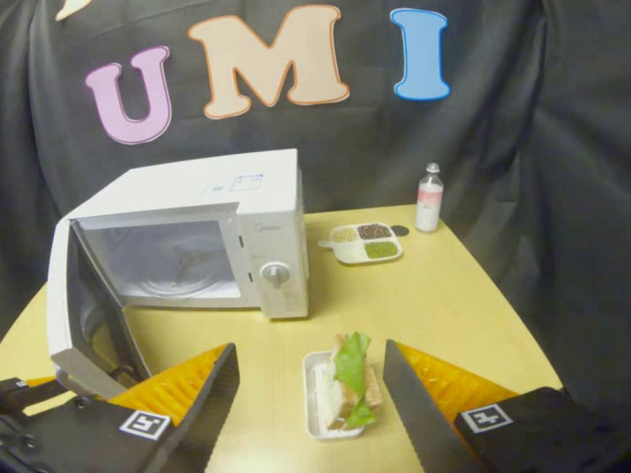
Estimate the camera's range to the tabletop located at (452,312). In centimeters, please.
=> 50.3 cm, roughly.
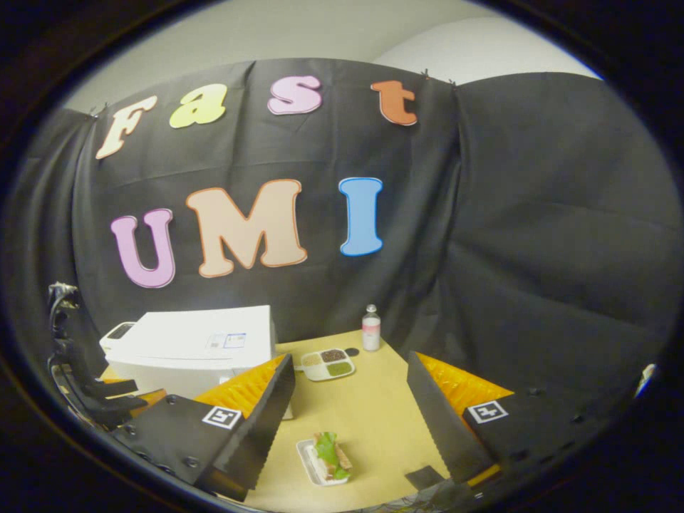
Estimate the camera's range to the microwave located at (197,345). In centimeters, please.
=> 39.7 cm, roughly.
